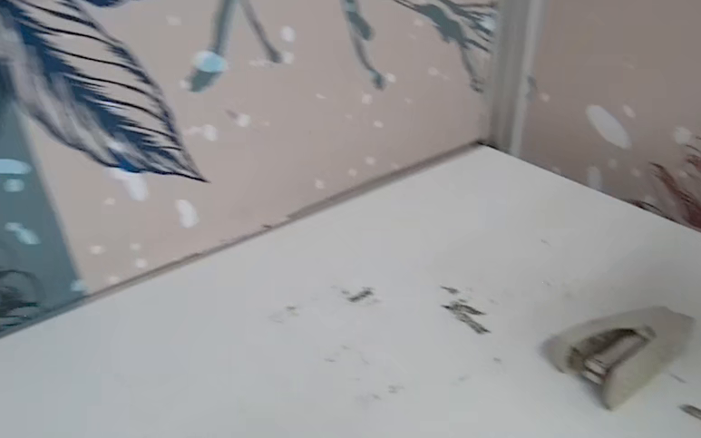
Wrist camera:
3D dist the spot at pixel 370,158 to the spot at pixel 480,299:
279 mm.
the spot at pixel 370,158 distance to camera:
754 mm.
the spot at pixel 480,299 camera depth:
523 mm.
distance camera to the spot at pixel 331,236:
619 mm.
